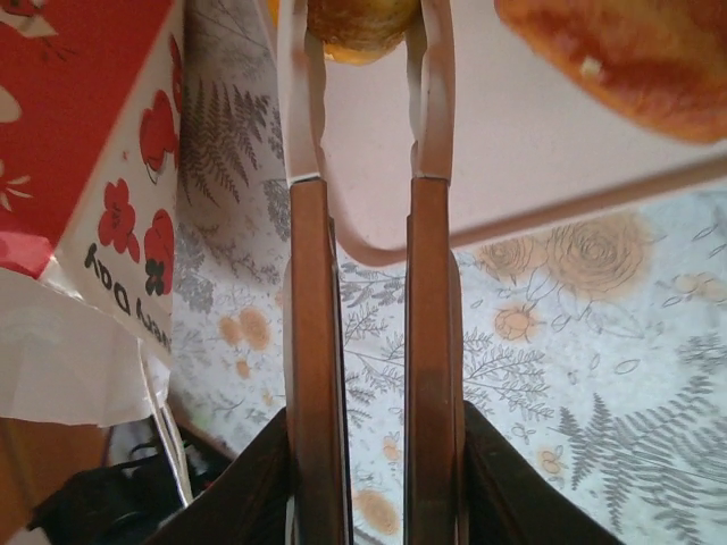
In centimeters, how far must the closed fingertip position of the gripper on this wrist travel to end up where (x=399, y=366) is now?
19.9

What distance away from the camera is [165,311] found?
28.9cm

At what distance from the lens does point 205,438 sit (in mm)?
511

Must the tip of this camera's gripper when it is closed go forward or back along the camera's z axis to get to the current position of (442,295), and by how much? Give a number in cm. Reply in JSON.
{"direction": "back", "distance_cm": 1.7}

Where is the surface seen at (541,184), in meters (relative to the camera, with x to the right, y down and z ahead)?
(0.081, -0.042, 0.203)

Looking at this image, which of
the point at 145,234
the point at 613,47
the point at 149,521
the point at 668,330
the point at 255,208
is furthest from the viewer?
the point at 149,521

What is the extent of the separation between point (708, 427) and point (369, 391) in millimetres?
193

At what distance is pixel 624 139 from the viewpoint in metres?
0.18

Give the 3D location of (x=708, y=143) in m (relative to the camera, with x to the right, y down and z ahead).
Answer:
(0.118, -0.046, 0.151)

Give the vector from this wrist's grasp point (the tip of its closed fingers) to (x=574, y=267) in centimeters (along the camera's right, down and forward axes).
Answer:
(9.6, -3.6, 11.0)

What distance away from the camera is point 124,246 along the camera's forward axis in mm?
242

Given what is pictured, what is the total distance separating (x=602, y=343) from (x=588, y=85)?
11.5 cm

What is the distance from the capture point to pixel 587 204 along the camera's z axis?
7.60 inches

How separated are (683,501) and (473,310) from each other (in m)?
0.13

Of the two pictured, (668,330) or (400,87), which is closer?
(668,330)

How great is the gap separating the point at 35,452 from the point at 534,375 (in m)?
0.76

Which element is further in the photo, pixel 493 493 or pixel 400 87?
pixel 400 87

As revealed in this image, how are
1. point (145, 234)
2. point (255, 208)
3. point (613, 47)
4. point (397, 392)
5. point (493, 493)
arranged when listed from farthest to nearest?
1. point (255, 208)
2. point (397, 392)
3. point (145, 234)
4. point (613, 47)
5. point (493, 493)

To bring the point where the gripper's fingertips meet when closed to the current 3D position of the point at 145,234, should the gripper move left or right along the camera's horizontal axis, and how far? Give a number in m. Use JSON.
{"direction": "left", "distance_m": 0.134}

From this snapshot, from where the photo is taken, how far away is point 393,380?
0.980 ft

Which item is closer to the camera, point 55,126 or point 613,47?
point 613,47

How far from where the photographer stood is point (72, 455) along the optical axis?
712mm

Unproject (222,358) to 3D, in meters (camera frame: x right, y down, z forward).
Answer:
(-0.141, 0.080, 0.435)

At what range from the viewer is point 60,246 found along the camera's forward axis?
188mm

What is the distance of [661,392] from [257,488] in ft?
0.66

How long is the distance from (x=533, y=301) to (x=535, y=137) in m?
0.08

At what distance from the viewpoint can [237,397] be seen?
17.21 inches
